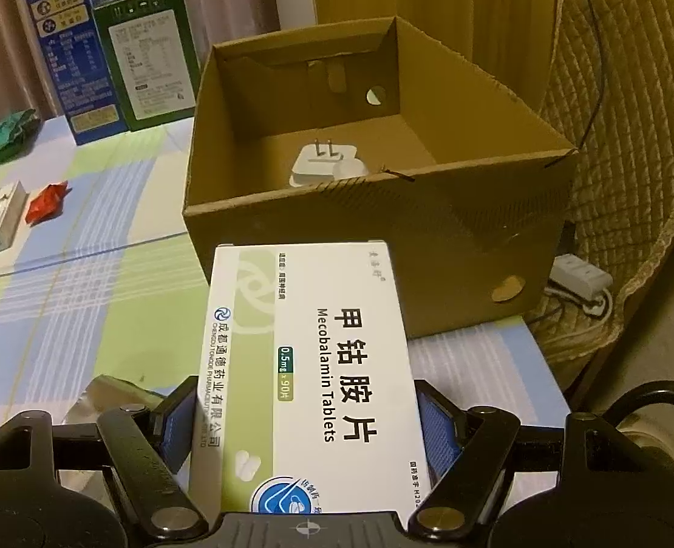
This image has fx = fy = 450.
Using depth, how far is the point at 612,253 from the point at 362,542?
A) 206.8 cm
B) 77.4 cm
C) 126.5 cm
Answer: B) 77.4 cm
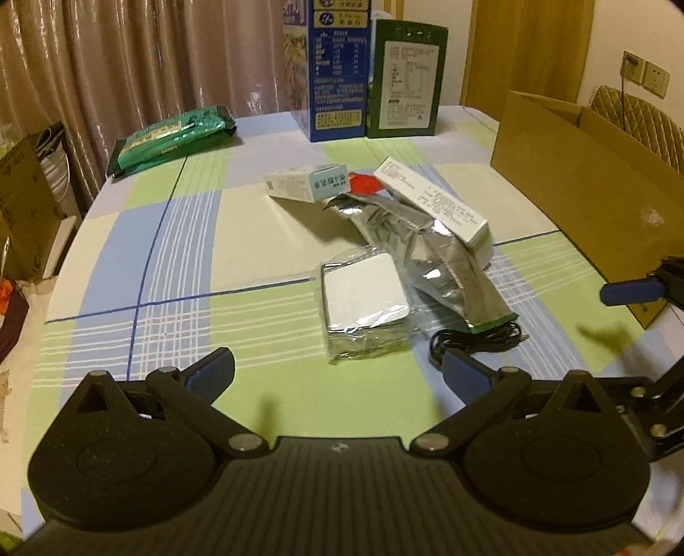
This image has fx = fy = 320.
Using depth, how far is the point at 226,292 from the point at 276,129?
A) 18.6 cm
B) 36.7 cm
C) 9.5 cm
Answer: B) 36.7 cm
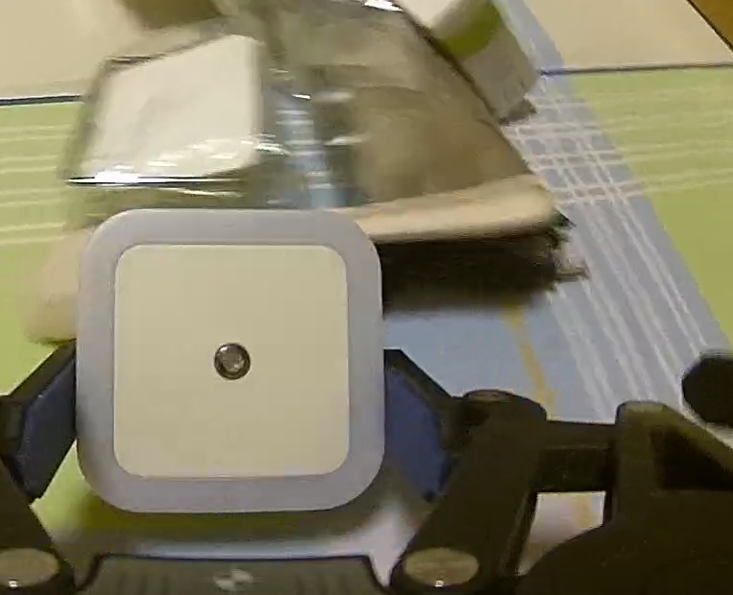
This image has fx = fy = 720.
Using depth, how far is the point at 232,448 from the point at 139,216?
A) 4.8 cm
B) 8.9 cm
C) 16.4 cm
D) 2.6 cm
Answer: A) 4.8 cm
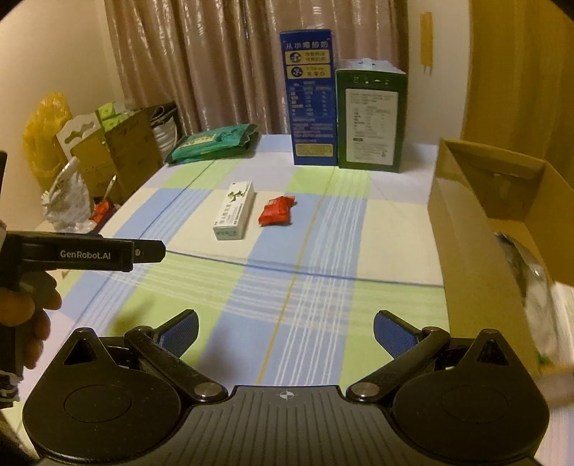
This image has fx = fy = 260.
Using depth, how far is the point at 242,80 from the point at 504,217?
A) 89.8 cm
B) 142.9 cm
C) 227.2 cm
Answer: B) 142.9 cm
